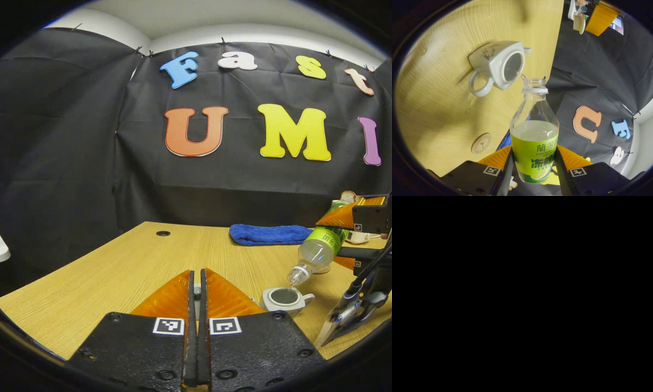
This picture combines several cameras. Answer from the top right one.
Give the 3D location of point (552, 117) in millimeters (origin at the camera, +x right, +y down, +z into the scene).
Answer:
(31, 22, 97)

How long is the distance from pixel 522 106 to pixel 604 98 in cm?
90.5

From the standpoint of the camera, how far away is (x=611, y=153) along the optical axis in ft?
1.351

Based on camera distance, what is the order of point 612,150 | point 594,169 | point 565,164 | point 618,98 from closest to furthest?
point 594,169
point 565,164
point 612,150
point 618,98

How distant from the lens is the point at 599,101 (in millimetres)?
657

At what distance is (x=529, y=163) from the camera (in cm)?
9.0

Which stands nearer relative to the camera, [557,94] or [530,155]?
[530,155]

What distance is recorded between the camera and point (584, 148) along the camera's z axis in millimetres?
499

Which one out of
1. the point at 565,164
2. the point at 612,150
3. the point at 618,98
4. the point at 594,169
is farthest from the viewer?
the point at 618,98

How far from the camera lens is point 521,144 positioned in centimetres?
9.0

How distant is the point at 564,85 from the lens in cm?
75.6

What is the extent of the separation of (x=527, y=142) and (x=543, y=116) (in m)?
0.034

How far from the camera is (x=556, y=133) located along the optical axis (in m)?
0.091

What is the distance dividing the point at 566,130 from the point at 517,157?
614 millimetres

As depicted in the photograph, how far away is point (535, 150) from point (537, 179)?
0.070 m

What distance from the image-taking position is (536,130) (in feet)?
0.294

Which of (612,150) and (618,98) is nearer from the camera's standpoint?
(612,150)

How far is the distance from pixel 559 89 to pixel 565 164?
2.433ft

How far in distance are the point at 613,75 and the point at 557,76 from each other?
565 millimetres

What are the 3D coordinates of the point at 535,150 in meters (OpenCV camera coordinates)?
(0.013, 0.059, 0.086)

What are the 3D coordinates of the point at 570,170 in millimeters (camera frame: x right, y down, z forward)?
(40, 69, 54)

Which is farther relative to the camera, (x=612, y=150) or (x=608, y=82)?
(x=608, y=82)

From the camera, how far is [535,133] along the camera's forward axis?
0.089 metres
